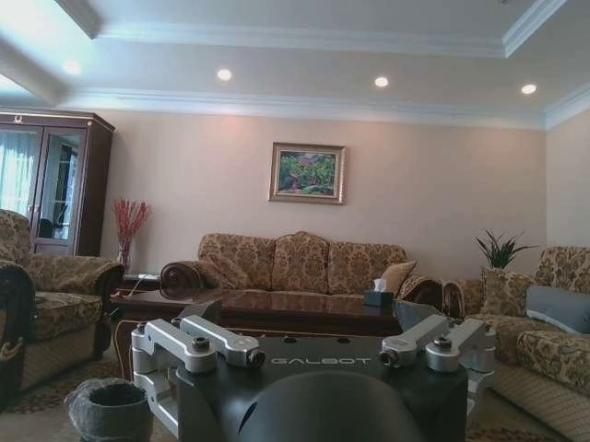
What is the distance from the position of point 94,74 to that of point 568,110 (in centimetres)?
480.8

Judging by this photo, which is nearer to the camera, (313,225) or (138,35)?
(138,35)

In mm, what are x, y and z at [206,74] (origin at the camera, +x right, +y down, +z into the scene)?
(-816, -1485, 3538)

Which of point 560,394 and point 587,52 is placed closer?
point 560,394

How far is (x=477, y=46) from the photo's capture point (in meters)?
2.93

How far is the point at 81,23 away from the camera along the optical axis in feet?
9.30

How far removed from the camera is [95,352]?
231.5 cm

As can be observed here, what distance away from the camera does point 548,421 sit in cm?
167.3

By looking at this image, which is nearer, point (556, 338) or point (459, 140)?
point (556, 338)

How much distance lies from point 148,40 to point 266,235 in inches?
82.02

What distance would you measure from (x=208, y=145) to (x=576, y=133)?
3.70 metres

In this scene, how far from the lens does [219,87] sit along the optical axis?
3.81 m

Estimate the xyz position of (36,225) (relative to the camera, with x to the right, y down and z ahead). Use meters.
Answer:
(-2.425, 0.007, 3.419)

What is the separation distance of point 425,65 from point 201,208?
257.1 centimetres

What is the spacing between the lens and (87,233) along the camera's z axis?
357.2 centimetres

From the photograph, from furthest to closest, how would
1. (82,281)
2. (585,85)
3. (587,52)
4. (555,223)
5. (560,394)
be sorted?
1. (555,223)
2. (585,85)
3. (587,52)
4. (82,281)
5. (560,394)

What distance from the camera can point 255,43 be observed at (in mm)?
2970

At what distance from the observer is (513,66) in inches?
121.04

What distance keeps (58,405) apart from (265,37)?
2870 millimetres

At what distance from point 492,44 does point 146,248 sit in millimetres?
3750

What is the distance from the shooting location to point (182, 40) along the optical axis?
2.98m

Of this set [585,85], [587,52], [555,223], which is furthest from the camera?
[555,223]

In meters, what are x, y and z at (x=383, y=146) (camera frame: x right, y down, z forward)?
(1.009, -0.839, 3.890)
